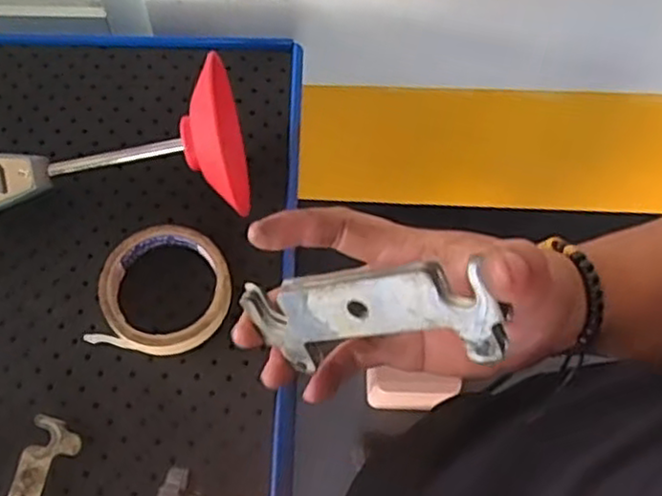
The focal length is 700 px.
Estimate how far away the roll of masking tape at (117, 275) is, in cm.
49.6
